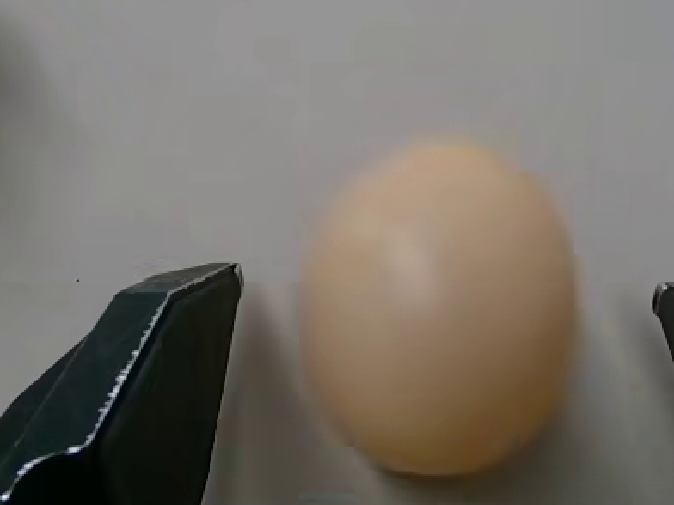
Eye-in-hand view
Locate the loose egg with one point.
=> (441, 308)
